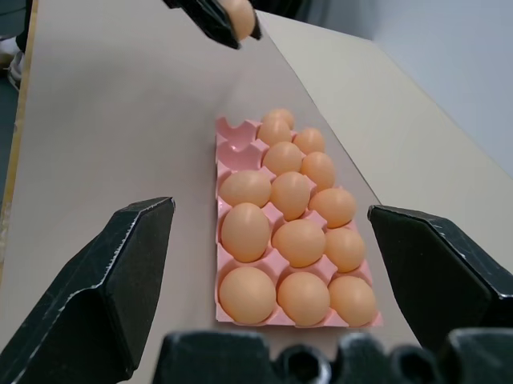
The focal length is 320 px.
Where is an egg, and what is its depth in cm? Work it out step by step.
Location: (244, 228)
Endpoints: (227, 213), (264, 250)
Apparent size = sqrt((264 - 227)^2 + (250 - 213)^2) = 52 px
True size ≈ 4.1 cm
Distance = focal length * true size / apparent size = 320 * 4.1 / 52 = 25.2 cm
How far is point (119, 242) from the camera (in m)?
0.065
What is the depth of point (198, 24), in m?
0.268
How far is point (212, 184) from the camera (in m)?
0.325
